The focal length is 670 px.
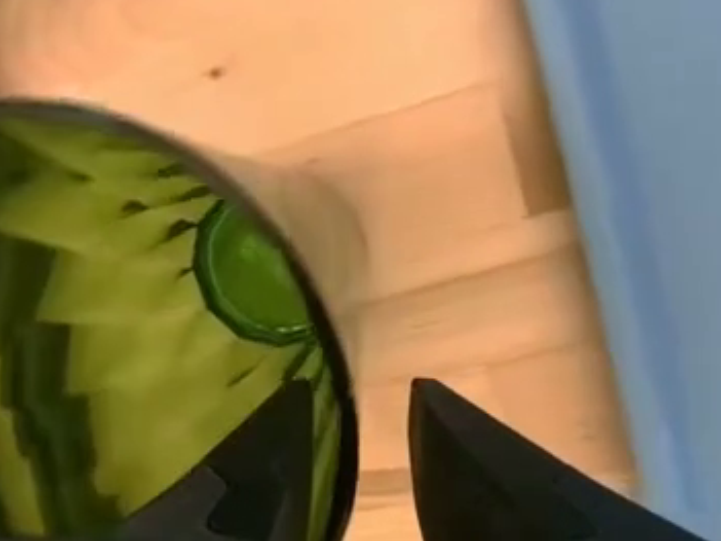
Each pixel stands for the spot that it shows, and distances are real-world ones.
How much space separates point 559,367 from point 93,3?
0.698 ft

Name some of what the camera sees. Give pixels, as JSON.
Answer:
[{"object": "cup", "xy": [46, 334]}]

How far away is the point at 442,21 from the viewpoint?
0.224m

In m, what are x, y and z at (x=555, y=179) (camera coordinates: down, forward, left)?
(-0.030, 0.227, -0.063)

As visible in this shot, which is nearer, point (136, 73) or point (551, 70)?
point (551, 70)

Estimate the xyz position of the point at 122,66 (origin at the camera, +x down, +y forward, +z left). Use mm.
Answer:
(-76, 242, 89)

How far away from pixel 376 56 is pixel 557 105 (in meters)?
0.062

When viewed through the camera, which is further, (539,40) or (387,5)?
(387,5)

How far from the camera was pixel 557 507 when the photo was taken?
0.066 metres

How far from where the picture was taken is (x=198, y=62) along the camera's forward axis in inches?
9.35

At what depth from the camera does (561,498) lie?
0.068 meters

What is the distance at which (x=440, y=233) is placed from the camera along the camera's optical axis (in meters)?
0.235

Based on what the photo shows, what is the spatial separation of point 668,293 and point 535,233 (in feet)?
0.150

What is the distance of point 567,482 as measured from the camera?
0.233 feet

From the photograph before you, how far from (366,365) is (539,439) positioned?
0.217ft

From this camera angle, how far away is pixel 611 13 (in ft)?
0.704

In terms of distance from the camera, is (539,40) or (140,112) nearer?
(539,40)

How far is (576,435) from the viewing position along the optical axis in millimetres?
238
